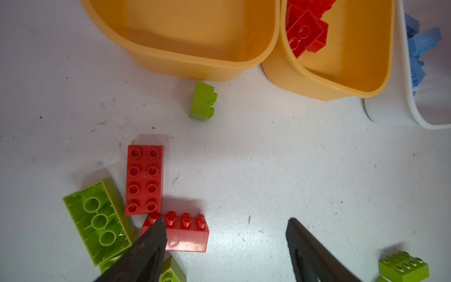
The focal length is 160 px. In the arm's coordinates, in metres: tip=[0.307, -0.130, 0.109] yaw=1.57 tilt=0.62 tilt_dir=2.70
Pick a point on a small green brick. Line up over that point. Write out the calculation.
Small green brick: pixel (401, 267)
Spot straight below the gripper: (200, 191)
Offset right in the picture ≈ 0.309 m
Offset up in the picture ≈ -0.123 m
Picture right, in the arm's axes = (cos(yaw), sin(yaw)) = (cos(1.57), sin(1.57)) = (0.001, 1.000)
Picture up, in the arm's axes = (-sin(yaw), cos(yaw)) = (-1.000, 0.001)
Move = offset right * picture right + offset up * picture up = 0.309 * (0.001, 1.000) + (-0.123) * (-1.000, 0.001) = (0.123, 0.309) m
Target = tip + move = (0.307, -0.130) + (0.123, 0.309) = (0.430, 0.179) m
Length of the move = sqrt(0.123^2 + 0.309^2) = 0.333 m
Lined up already (within 0.02 m)? 0.333 >= 0.02, so no
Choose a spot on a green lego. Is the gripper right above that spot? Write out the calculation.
Green lego: pixel (204, 98)
Spot straight below the gripper: (200, 191)
Offset right in the picture ≈ -0.002 m
Offset up in the picture ≈ 0.097 m
Picture right, in the arm's axes = (cos(yaw), sin(yaw)) = (cos(1.57), sin(1.57)) = (0.001, 1.000)
Picture up, in the arm's axes = (-sin(yaw), cos(yaw)) = (-1.000, 0.001)
Move = offset right * picture right + offset up * picture up = -0.002 * (0.001, 1.000) + 0.097 * (-1.000, 0.001) = (-0.097, -0.002) m
Target = tip + move = (0.307, -0.130) + (-0.097, -0.002) = (0.210, -0.132) m
Length of the move = sqrt((-0.097)^2 + (-0.002)^2) = 0.097 m
Lined up (within 0.02 m)? 0.097 >= 0.02, so no
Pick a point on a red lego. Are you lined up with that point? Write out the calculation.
Red lego: pixel (144, 163)
Spot straight below the gripper: (200, 191)
Offset right in the picture ≈ -0.059 m
Offset up in the picture ≈ 0.034 m
Picture right, in the arm's axes = (cos(yaw), sin(yaw)) = (cos(1.57), sin(1.57)) = (0.001, 1.000)
Picture up, in the arm's axes = (-sin(yaw), cos(yaw)) = (-1.000, 0.001)
Move = offset right * picture right + offset up * picture up = -0.059 * (0.001, 1.000) + 0.034 * (-1.000, 0.001) = (-0.034, -0.059) m
Target = tip + move = (0.307, -0.130) + (-0.034, -0.059) = (0.273, -0.189) m
Length of the move = sqrt((-0.034)^2 + (-0.059)^2) = 0.068 m
Lined up (within 0.02 m)? 0.068 >= 0.02, so no
